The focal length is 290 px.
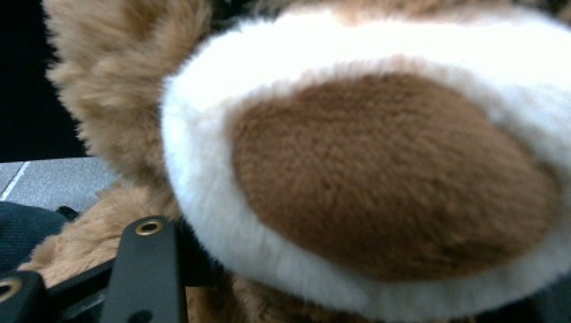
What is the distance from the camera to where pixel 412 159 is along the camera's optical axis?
0.161ft

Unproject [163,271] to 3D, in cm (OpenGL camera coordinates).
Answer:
(-2.8, -2.6, -6.7)

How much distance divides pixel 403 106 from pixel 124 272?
6.9 centimetres

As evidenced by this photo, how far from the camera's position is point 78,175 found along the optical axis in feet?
4.586

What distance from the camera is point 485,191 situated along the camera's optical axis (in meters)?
0.048

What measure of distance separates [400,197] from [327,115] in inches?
0.76

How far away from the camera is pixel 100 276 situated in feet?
0.255

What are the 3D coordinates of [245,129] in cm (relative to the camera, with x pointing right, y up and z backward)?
(-0.8, 0.6, -5.8)

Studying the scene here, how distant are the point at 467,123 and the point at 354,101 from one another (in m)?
0.019

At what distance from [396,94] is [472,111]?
0.49 inches

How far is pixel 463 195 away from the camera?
0.048 meters

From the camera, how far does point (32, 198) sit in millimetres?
1264

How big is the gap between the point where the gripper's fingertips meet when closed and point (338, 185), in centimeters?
6.0

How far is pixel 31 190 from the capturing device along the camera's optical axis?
4.205ft

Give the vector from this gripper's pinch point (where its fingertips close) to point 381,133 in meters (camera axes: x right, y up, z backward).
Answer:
(0.008, 0.011, 0.062)

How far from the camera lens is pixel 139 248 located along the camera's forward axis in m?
0.074

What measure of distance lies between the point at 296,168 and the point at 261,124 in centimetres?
1.1

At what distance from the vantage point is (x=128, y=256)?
0.071 meters

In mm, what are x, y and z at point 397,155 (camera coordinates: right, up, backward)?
(19, 1, -50)
